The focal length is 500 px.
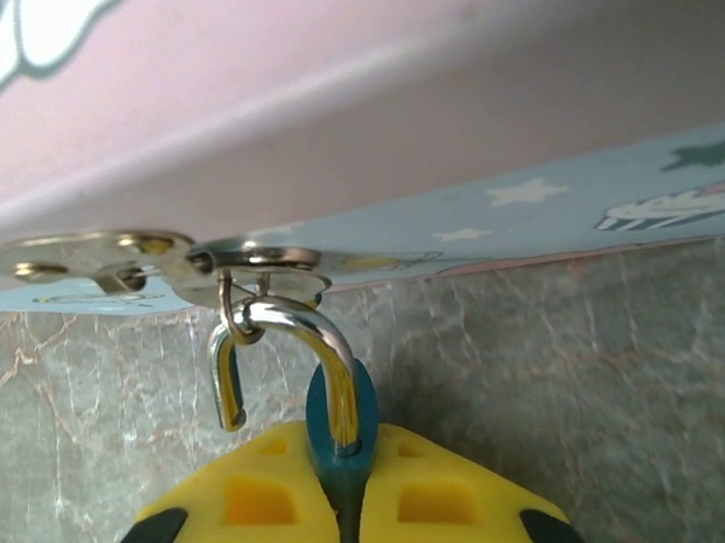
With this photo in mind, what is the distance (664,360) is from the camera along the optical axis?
0.077 m

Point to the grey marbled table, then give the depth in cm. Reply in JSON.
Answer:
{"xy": [576, 373], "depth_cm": 8.2}

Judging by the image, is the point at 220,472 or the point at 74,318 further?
the point at 74,318

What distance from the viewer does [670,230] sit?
6.9 centimetres

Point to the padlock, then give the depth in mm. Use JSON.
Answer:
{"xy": [342, 413], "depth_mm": 74}

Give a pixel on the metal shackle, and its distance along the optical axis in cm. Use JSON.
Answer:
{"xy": [303, 328], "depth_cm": 7.0}

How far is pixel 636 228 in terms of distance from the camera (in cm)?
6.6

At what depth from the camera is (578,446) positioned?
8.1 cm

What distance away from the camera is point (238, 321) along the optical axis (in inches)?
2.84

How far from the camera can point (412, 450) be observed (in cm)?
8.1

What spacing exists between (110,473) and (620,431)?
0.130 meters

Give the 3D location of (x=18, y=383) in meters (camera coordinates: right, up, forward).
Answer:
(-0.119, -0.039, 0.168)

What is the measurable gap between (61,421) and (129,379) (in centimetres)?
3.5

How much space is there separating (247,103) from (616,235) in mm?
57

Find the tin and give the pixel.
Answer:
(551, 207)

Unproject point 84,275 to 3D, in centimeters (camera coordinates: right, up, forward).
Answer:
(-4.0, -0.1, 7.0)

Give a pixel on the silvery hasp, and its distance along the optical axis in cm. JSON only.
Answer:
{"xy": [258, 258], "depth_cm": 6.8}

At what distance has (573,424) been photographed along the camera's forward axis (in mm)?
82

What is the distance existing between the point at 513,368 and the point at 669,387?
0.023m

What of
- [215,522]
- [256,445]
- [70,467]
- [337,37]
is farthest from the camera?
[70,467]

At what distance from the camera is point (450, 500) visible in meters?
0.071
